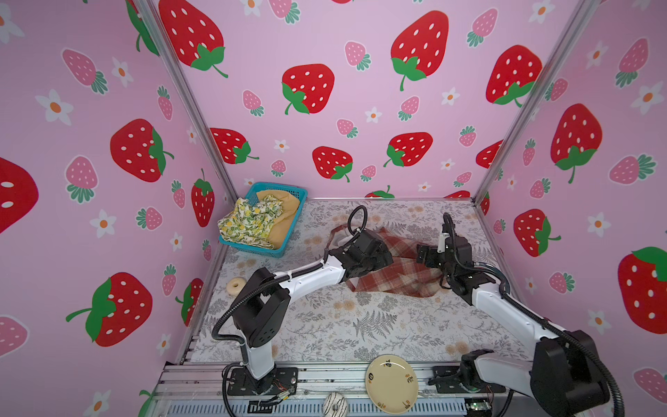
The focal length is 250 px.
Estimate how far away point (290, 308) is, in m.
0.901
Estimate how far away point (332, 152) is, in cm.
109.0
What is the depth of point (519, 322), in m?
0.491
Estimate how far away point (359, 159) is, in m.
1.116
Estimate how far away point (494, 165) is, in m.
1.111
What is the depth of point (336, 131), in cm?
100.9
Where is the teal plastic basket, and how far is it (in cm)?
(279, 251), 94.1 cm
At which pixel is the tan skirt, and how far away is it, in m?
(280, 232), 1.095 m
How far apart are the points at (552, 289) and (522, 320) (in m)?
0.475
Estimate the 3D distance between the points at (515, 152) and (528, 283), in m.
0.516
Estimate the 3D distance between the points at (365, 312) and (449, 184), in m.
0.741
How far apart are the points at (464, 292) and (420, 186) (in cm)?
70.3
